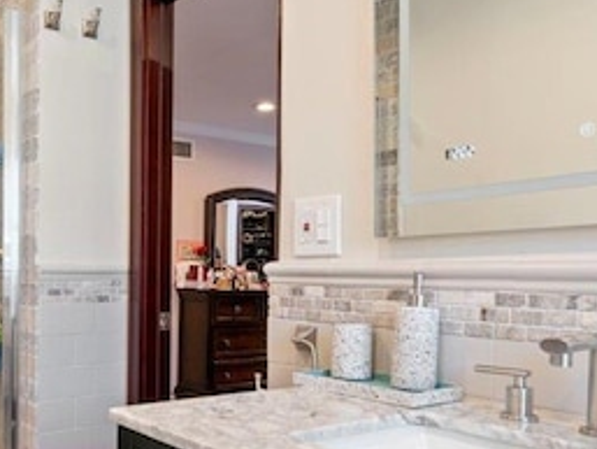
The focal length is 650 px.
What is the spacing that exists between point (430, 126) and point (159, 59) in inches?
48.2

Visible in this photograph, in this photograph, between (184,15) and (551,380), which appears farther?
(184,15)

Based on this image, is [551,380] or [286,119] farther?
[286,119]

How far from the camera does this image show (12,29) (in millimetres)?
2135

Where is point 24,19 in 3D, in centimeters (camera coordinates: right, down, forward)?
(-95, -71, 213)

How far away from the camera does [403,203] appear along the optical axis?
1.46 meters

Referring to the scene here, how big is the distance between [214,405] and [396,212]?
0.57m

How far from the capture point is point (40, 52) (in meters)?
2.08

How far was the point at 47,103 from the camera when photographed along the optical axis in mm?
2093

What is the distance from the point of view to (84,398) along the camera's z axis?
2.11 m

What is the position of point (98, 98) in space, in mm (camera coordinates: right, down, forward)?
(-716, -450, 2240)

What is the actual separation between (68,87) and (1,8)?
1.34 ft

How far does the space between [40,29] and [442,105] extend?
1.38 m

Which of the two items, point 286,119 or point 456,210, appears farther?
point 286,119

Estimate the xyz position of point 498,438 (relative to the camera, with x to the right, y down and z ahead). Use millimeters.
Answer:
(302, 344, 1115)

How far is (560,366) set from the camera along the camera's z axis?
3.70 ft

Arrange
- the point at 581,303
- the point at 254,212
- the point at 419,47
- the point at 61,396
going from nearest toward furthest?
the point at 581,303, the point at 419,47, the point at 61,396, the point at 254,212

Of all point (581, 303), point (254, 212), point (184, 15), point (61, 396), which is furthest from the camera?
point (254, 212)

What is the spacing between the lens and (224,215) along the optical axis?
5.78m

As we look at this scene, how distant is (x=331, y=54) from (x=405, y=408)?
2.72 ft

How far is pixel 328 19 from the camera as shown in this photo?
1.62 meters

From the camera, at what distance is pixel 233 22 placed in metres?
3.54

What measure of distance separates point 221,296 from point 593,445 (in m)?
3.97
